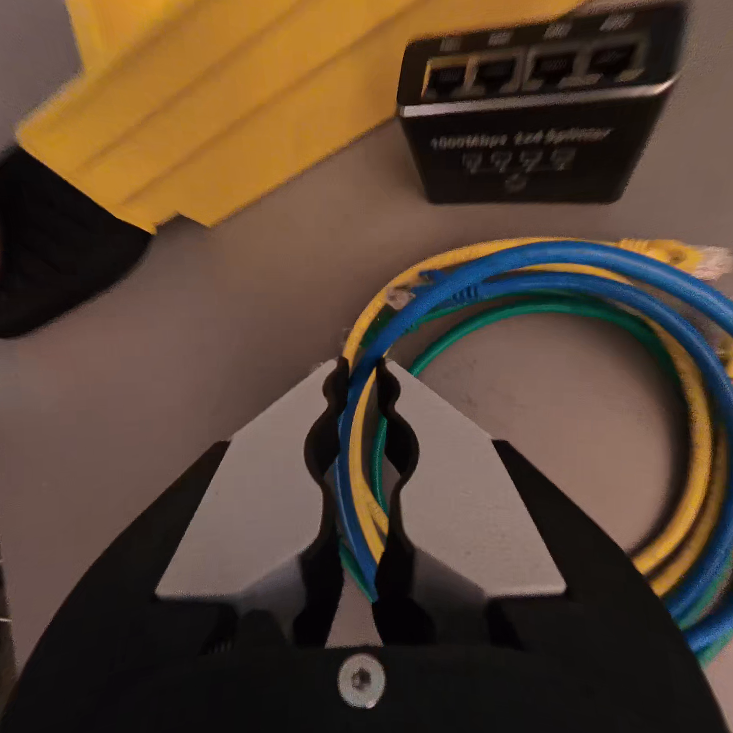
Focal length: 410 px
The point at <613, 447> or the point at <315, 463>: which one is nearer the camera? -> point at <315, 463>
Ranking the point at <267, 75> and the point at <537, 100> by distance from the camera, which comes out farther? -> point at <267, 75>
Where along the depth axis is the point at <671, 330>, counting from the camera (cm)? No need to be exact. Number only. -> 15
Quick one: depth of the point at <448, 300> (cm)? No need to be exact. Number only. -> 17
For the log: distance between the point at <267, 75> and the point at <613, 447> (cm)? No need to be exact. Number only. -> 20
